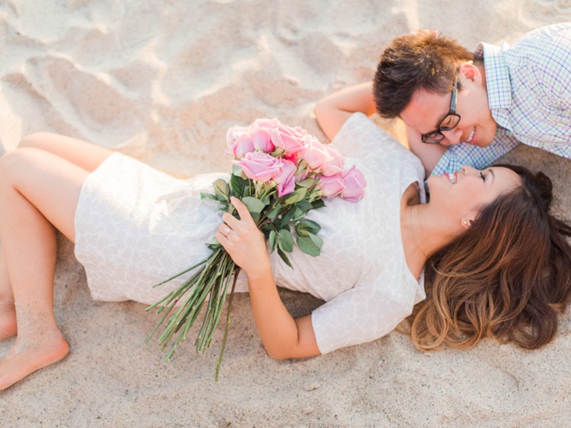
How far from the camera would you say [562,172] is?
3.49 m

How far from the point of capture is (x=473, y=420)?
2874 millimetres

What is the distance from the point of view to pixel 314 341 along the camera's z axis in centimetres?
286

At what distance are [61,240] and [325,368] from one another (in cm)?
170

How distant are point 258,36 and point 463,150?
1576 millimetres

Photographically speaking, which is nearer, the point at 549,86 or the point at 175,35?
the point at 549,86

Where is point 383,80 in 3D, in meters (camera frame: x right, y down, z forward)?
(0.53, -0.72, 3.08)

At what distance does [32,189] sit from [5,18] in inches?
61.3

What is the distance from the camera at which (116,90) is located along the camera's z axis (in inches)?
145

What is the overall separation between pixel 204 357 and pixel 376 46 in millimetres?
2321

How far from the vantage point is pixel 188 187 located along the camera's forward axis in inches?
117

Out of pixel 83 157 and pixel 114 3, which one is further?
pixel 114 3

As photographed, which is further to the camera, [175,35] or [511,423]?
[175,35]

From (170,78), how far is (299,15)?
987mm

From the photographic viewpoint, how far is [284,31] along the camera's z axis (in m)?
3.88

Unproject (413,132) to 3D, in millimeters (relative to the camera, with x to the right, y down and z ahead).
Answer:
(772, -495, 3444)

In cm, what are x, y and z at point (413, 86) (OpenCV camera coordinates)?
(67, -67, 299)

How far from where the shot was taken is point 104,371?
3059 millimetres

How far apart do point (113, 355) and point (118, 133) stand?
4.63ft

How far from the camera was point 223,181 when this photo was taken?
9.12 ft

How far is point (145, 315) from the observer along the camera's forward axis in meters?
3.24
